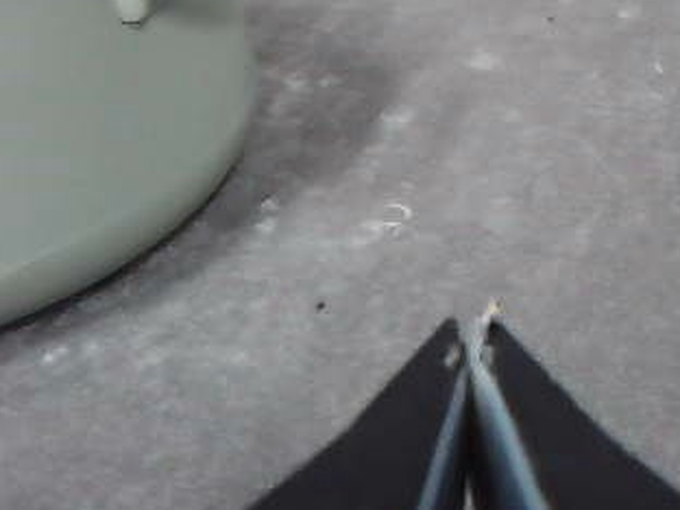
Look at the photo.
> Please tell me whether pixel (345,44) or pixel (3,238) is farther from the camera.
[1] pixel (3,238)
[2] pixel (345,44)
[2]
> Please tell me whether pixel (668,345) or pixel (450,415) is farther from the camera.
[1] pixel (668,345)
[2] pixel (450,415)
[1]
> Please tell me whether pixel (441,186) or pixel (277,502) is farther from the camera.
[1] pixel (277,502)
[2] pixel (441,186)
[2]
